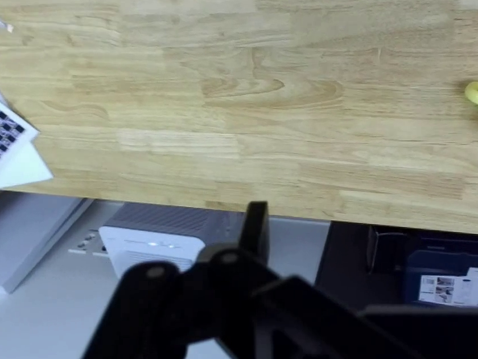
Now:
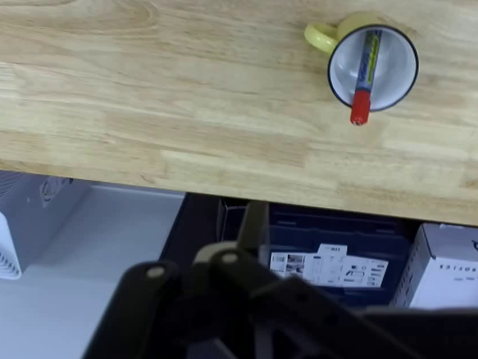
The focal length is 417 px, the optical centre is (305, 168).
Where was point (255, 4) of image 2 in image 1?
[419, 73]
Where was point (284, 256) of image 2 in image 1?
[434, 278]
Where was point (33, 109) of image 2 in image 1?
[248, 165]
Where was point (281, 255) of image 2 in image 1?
[431, 278]
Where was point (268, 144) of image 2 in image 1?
[430, 181]
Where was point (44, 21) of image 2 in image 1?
[260, 103]
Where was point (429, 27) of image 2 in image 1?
out of view
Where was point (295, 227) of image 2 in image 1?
[444, 251]
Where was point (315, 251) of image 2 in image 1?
[464, 274]
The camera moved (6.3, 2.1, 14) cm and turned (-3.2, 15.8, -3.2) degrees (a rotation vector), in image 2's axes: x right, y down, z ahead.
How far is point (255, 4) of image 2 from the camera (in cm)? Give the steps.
Same point in image 1: (419, 73)
Lens distortion: small
Corrected for the turn = (419, 73) rotated by (3.2, -15.8, 3.2) degrees = (308, 55)
Disparity in x = 308 − 255 = 53 px
Pixels from centre = 308 − 305 = 3 px
Depth = (focal length × move right − pixels from centre × move ahead) / disparity = (417 × 6.3 − 3 × 14) / 53 = (2627.1 − 42) / 53 = 2585.1 / 53 = 48.8 cm
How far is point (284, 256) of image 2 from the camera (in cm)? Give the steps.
Same point in image 1: (434, 278)
Lens distortion: small
Corrected for the turn = (434, 278) rotated by (3.2, -15.8, 3.2) degrees = (309, 253)
Disparity in x = 309 − 284 = 25 px
Pixels from centre = 309 − 305 = 4 px
Depth = (focal length × move right − pixels from centre × move ahead) / disparity = (417 × 6.3 − 4 × 14) / 25 = (2627.1 − 56) / 25 = 2571.1 / 25 = 102.8 cm
